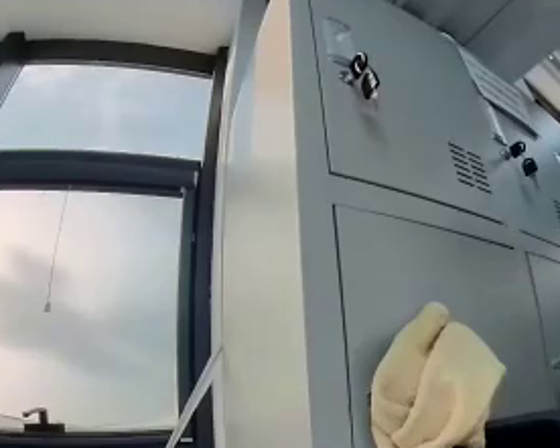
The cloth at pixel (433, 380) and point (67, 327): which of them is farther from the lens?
Point (67, 327) is more distant.

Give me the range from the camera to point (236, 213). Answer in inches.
Somewhere near 20.1 in.

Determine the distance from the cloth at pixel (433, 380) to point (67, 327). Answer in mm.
About 890 mm apart.

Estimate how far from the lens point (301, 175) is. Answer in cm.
It's about 24.9 cm away.

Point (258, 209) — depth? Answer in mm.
I'd say 356 mm.

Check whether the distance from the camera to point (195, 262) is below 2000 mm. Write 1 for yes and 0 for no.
1

